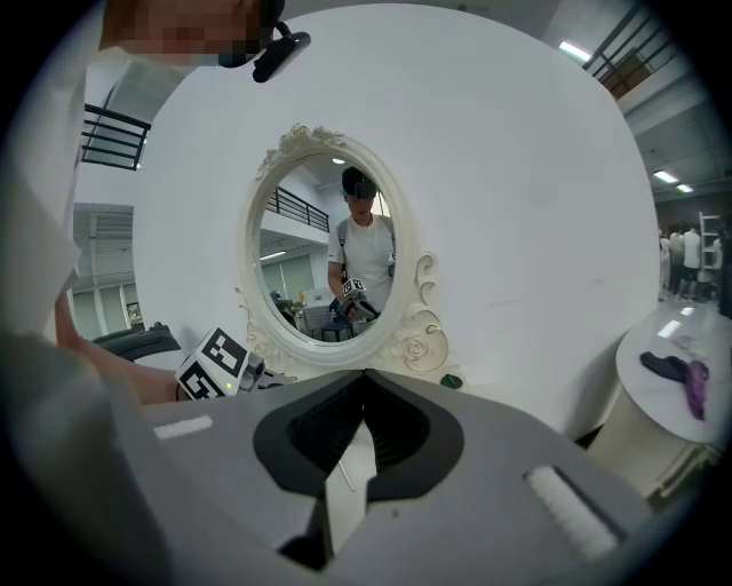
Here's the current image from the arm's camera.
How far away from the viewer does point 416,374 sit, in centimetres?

Roughly 42.8 cm from the viewpoint.

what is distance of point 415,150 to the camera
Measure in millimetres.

Its depth is about 369 mm.

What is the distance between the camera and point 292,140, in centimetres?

It's 38.6 cm away.

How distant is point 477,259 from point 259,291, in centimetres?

65.7 cm

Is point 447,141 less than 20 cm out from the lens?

no

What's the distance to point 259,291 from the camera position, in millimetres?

That's 524 mm.

